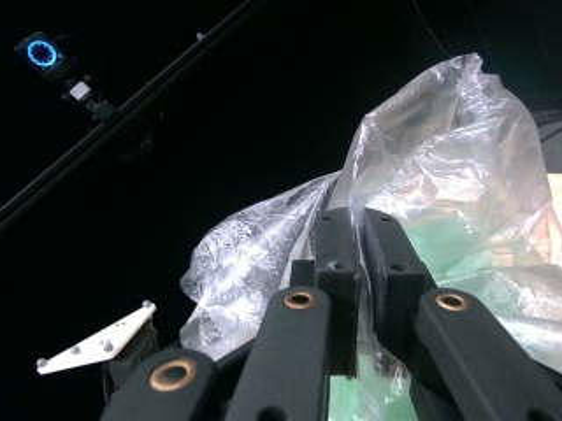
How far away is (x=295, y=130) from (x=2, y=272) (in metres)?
0.847

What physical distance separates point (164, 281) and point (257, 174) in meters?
0.411

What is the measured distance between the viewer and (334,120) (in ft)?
4.249

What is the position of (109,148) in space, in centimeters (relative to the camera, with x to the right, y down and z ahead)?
(-42.1, -15.5, 98.6)

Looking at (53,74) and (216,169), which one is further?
(216,169)

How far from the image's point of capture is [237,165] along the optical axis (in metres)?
1.159

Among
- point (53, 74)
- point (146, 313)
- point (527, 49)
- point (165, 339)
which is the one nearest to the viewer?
point (146, 313)

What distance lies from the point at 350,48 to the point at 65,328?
1.180 meters

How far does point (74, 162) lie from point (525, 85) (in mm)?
1536

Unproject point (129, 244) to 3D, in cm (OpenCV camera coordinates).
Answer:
(-40.0, 9.1, 105.3)

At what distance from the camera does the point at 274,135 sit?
1.198 metres

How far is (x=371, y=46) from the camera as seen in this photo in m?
1.310

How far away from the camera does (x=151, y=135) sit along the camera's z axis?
1023 mm

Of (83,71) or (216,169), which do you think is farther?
(216,169)

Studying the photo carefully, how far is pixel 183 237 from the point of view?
3.665ft

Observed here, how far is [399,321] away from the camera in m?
0.080

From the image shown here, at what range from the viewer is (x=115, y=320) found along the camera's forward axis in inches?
41.87
